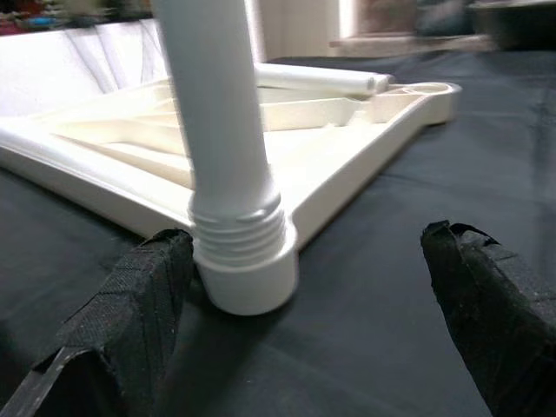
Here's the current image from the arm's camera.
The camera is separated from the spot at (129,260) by 8.2 cm.
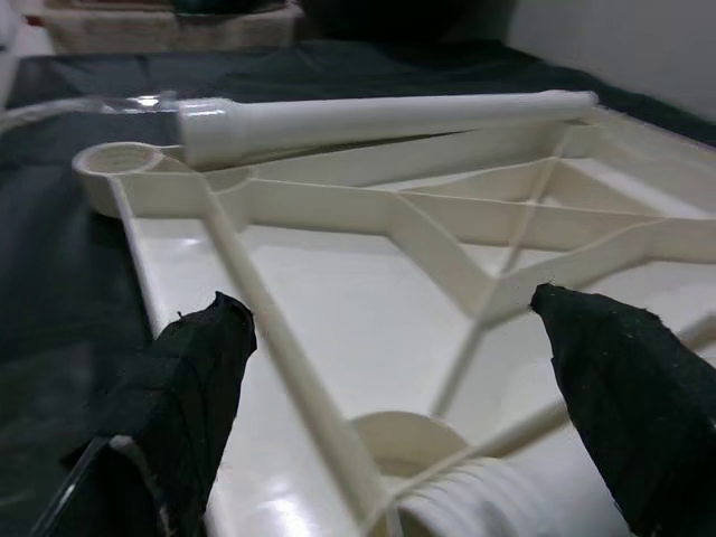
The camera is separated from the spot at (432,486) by 13.7 cm.
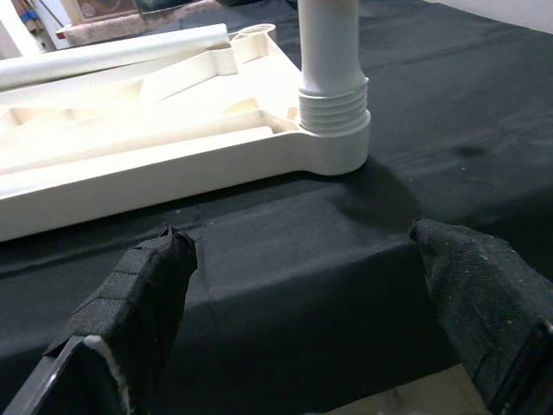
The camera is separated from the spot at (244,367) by 18.5 cm.
